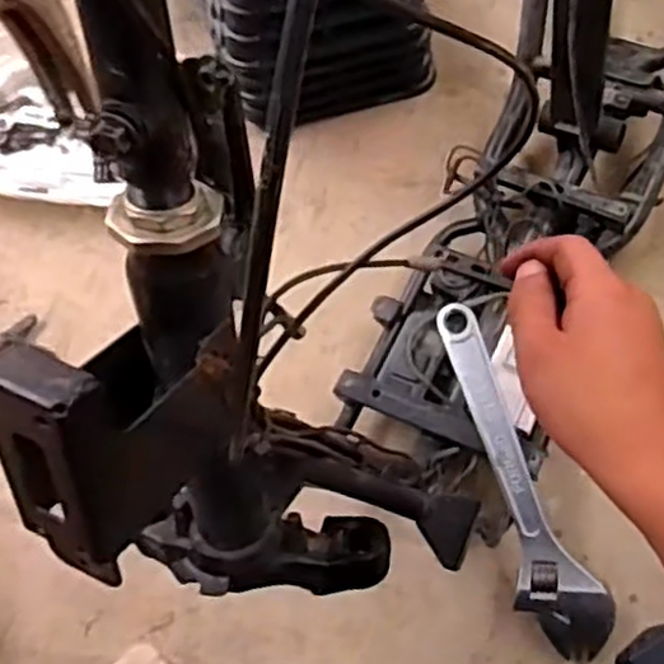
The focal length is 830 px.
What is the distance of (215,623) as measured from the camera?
92.6 cm

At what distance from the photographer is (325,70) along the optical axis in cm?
111.7

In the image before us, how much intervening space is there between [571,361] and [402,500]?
253mm

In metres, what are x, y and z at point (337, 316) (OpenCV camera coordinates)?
(0.013, -0.018, 1.032)

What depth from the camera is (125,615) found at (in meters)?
0.947

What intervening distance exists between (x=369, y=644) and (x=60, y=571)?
1.146 feet

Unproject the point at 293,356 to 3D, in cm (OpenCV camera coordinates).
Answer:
(-3.9, 3.0, 102.2)

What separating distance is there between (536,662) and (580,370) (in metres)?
0.570

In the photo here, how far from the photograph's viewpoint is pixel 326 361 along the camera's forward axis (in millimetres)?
1034

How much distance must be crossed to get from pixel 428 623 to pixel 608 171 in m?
0.609

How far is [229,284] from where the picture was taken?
404 mm

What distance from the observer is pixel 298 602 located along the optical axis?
35.75 inches

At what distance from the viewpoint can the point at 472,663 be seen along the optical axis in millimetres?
837

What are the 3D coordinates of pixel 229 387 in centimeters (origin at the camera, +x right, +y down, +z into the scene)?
(-4.5, 2.7, 41.9)

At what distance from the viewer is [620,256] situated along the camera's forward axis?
1.019 meters

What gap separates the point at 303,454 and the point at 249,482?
0.152 ft

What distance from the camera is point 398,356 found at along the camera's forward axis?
93.7 cm

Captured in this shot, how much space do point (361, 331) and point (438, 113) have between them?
378mm
